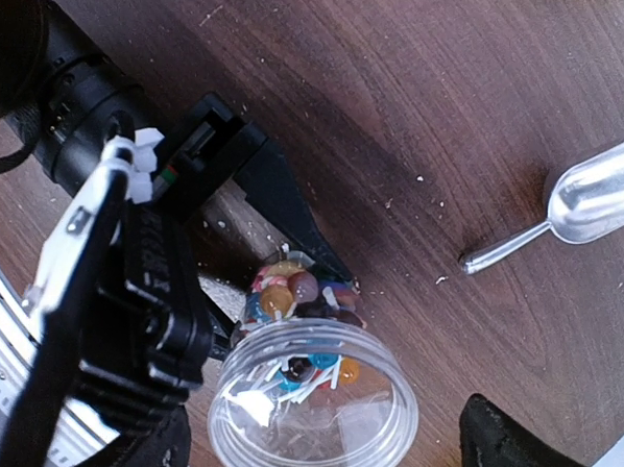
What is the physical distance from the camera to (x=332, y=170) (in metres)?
0.203

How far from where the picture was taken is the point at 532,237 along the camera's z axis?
19.2 cm

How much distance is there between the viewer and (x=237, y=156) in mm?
120

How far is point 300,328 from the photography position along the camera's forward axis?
0.344ft

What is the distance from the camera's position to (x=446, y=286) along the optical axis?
0.722ft

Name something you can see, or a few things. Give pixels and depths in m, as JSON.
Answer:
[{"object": "scoop", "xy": [604, 197], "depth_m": 0.186}]

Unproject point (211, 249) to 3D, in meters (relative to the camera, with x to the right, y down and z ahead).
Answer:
(-0.060, 0.010, 0.206)

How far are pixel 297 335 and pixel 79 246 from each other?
65 millimetres

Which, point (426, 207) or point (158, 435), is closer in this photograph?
point (158, 435)

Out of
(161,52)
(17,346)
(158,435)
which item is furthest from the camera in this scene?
(17,346)

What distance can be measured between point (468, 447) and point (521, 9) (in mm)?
269

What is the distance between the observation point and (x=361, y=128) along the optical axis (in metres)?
0.199

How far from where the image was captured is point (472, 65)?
19.5cm

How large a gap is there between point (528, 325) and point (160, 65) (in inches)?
12.40

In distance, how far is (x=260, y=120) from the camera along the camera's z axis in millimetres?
195

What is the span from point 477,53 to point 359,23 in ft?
0.264

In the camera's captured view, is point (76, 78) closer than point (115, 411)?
No

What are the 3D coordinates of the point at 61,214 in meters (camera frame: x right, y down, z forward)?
(-0.167, -0.013, 0.195)
